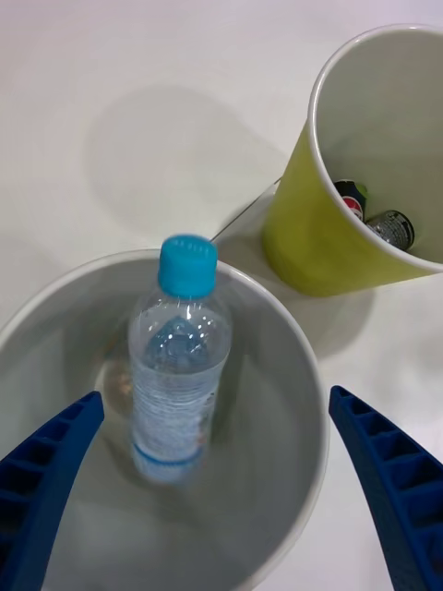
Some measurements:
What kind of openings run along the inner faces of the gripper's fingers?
A row of ladder-like slots
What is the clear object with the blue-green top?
A plastic bottle
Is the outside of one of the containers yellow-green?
Yes, one is
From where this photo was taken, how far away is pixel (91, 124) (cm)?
47.3 centimeters
